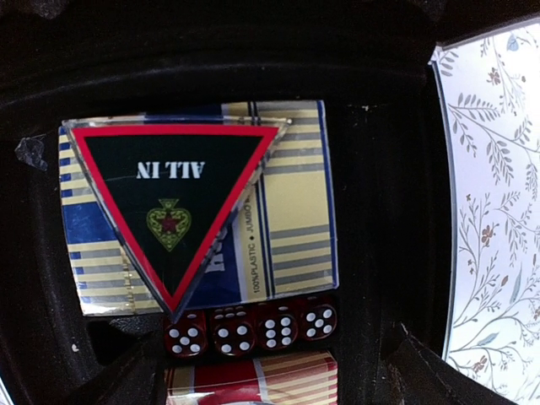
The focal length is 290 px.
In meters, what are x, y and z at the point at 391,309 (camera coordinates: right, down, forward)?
(0.057, 0.051, 0.122)

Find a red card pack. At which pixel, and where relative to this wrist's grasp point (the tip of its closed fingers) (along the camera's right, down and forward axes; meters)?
[254, 380], offset (-0.008, 0.014, -0.001)

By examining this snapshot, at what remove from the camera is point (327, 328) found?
104 millimetres

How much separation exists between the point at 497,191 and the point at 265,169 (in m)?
0.164

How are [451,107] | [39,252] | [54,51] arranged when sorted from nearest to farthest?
[54,51]
[39,252]
[451,107]

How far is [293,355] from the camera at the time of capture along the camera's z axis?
0.348ft

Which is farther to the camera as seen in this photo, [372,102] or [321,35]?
[372,102]

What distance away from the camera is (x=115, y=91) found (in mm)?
75

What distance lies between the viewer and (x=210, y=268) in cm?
8.7

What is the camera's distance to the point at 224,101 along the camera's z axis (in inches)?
3.36

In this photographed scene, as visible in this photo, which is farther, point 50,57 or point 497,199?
point 497,199

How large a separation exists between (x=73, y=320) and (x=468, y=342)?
0.234 meters

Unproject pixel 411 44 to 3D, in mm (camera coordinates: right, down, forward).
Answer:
(52, -58, 87)

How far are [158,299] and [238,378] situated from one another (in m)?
0.047

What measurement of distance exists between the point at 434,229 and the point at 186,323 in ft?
0.340

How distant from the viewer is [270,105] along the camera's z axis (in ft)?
0.290

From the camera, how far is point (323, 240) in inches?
3.67

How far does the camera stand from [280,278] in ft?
0.298
